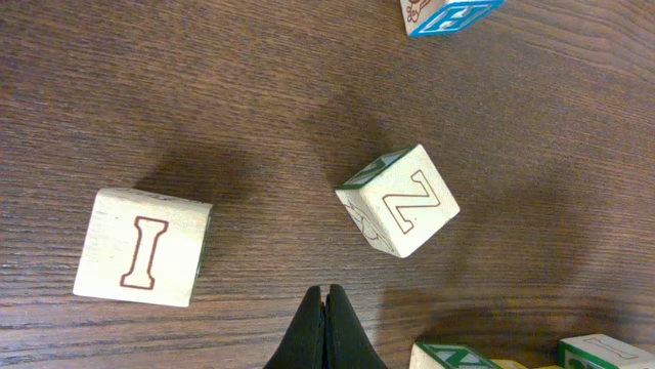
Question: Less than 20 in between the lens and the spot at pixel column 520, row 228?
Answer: Yes.

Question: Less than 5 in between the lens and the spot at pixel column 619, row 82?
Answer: No.

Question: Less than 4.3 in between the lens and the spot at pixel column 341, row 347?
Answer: Yes.

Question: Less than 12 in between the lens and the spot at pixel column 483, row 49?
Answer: Yes.

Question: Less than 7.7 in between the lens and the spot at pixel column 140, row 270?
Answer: Yes.

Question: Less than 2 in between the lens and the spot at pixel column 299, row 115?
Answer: No.

